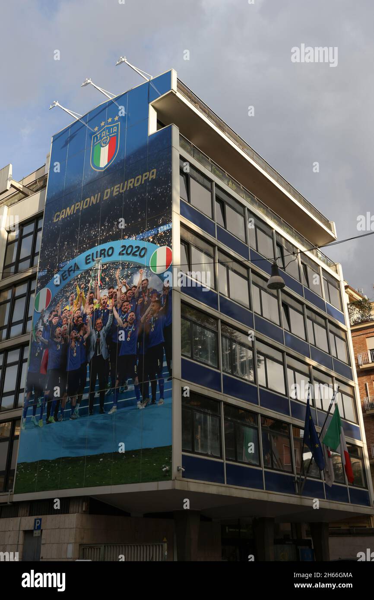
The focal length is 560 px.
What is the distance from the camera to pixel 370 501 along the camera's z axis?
35781 mm

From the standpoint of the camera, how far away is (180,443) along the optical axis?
841 inches

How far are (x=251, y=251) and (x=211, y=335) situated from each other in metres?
7.33

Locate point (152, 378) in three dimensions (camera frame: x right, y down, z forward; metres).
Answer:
(-1.38, 3.16, 22.64)

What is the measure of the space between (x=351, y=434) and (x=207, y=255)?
56.1 feet

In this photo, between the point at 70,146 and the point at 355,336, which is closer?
the point at 70,146

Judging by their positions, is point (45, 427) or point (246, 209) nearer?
point (45, 427)

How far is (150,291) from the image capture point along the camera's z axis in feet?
79.4

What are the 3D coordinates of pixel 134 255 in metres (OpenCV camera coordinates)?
(-2.36, -2.03, 25.53)

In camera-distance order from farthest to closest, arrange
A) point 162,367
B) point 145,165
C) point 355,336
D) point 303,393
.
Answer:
1. point 355,336
2. point 303,393
3. point 145,165
4. point 162,367

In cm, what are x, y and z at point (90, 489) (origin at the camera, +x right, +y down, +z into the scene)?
(-392, 768, 2273)

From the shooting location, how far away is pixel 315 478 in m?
30.8

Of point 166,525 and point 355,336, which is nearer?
point 166,525

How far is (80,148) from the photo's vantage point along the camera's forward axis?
102 feet

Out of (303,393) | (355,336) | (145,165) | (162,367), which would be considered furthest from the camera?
(355,336)

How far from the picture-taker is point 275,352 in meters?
31.0

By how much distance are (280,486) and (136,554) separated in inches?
375

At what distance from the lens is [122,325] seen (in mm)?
24703

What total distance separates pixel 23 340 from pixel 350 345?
2302 cm

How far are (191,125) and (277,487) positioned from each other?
18844 millimetres

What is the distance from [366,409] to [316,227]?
704 inches

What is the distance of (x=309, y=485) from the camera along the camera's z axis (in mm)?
29844

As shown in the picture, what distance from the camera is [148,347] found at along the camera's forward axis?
2328 cm
